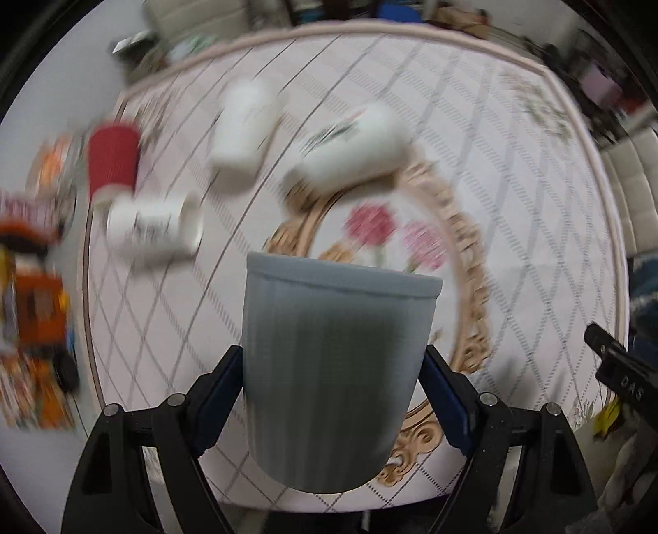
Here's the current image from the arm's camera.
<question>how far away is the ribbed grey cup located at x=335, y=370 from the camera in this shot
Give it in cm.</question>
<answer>Close to 7.2 centimetres.</answer>
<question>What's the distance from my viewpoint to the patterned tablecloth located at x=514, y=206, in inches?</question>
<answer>It's about 8.6 inches away.</answer>
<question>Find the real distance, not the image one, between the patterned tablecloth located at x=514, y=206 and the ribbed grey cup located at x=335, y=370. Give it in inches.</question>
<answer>About 10.8 inches, straight-line.</answer>
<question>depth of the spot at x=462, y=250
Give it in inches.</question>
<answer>8.6 inches, roughly.</answer>
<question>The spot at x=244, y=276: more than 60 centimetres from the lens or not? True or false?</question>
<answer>false</answer>
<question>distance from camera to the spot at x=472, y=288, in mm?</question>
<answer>Close to 216 millimetres.</answer>
